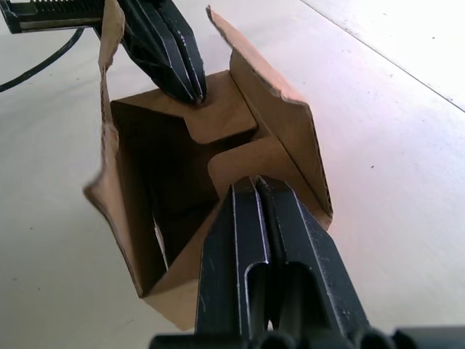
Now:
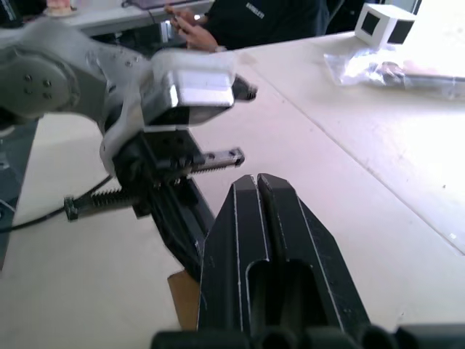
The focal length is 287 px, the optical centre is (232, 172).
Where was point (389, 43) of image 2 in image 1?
out of view
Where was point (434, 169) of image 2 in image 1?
[423, 17]
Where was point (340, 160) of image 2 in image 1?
[312, 19]
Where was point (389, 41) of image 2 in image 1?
out of view
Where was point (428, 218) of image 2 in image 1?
[410, 66]
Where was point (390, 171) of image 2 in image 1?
[370, 25]
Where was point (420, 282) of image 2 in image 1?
[394, 126]
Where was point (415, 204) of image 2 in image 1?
[396, 54]
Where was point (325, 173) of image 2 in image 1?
[293, 33]
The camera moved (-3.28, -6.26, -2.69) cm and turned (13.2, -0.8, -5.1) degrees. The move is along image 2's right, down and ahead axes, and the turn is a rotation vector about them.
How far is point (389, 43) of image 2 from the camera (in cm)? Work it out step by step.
Match in image 1: out of view, so can't triangulate
Depth by eye ≈ 52.0 cm
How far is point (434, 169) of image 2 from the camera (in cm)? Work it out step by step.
Match in image 1: (423, 17)
Lens distortion: small
With the camera's turn undone = (423, 17) rotated by (-13.2, 0.8, 5.1) degrees = (422, 109)
Disparity in y = 109 - 169 = -60 px
Pixels from centre = 109 - 172 = -63 px
Depth = (focal length * move down - pixels from centre * move ahead) / disparity = (287 * (-6.26) - (-63) * (-2.69)) / (-60) = (-1796.62 - 169.47) / (-60) = -1966.09 / (-60) = 32.8 cm
